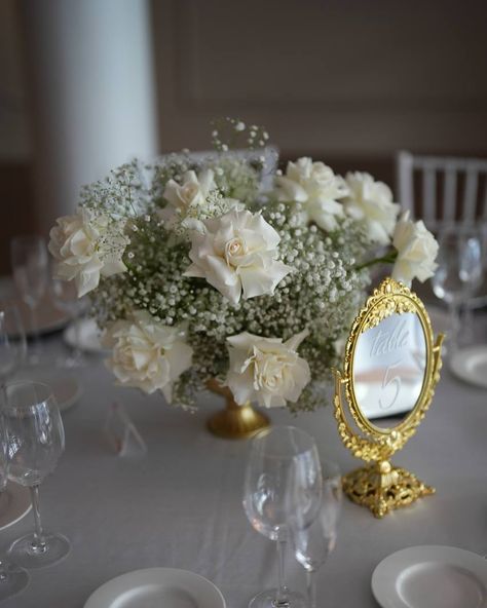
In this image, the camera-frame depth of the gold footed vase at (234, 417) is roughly 1.620 m.
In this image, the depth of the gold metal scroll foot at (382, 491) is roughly 1.444 m.
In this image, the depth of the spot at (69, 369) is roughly 1.870 m.
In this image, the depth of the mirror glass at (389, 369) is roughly 1.451 m.
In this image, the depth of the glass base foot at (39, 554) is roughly 1.374 m.
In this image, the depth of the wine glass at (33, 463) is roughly 1.341 m.
